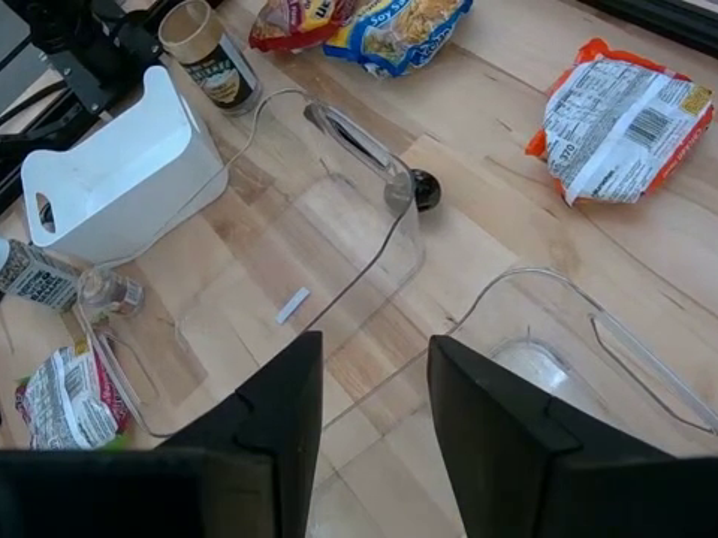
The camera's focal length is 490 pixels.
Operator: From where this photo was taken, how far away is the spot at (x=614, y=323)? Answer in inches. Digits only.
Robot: 14.0
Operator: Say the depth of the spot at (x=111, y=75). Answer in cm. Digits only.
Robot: 60.5
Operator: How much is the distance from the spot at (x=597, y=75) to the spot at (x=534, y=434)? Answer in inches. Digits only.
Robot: 16.1
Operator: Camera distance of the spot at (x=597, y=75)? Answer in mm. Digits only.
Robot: 393
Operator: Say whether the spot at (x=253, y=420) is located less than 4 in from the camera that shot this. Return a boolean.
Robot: true
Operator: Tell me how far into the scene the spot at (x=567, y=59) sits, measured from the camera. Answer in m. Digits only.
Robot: 0.448
